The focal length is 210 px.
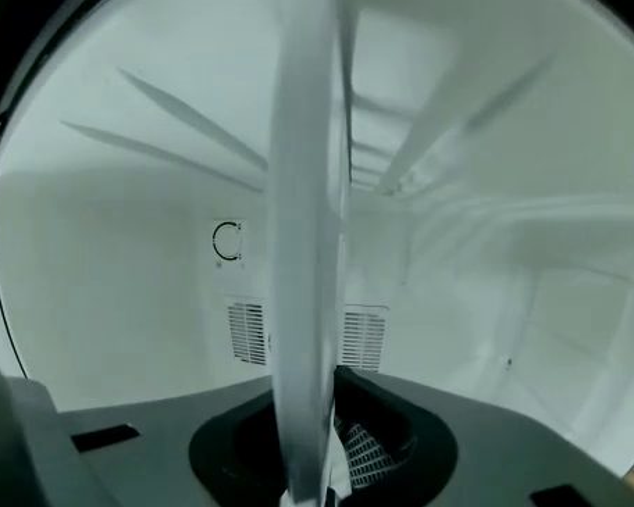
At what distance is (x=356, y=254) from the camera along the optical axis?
0.714 feet

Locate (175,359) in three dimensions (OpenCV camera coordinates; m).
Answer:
(-0.214, 0.157, 0.263)

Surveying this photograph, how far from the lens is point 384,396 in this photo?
68mm

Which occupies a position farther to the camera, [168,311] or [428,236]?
[168,311]

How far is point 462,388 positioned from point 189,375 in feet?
1.30

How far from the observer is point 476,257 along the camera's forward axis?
19.9 cm

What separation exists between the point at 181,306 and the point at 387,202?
0.29 m

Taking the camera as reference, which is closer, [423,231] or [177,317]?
[423,231]

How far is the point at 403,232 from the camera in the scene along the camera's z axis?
0.21 metres

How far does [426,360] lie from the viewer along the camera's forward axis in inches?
8.71

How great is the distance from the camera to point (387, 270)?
0.22 metres

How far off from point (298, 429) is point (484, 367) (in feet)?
0.93

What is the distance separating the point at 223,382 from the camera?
0.26 metres

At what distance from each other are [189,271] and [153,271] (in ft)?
0.20

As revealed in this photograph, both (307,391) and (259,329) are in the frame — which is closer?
(307,391)

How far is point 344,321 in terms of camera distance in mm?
226

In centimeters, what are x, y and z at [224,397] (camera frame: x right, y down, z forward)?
(-3.6, 5.5, 6.7)
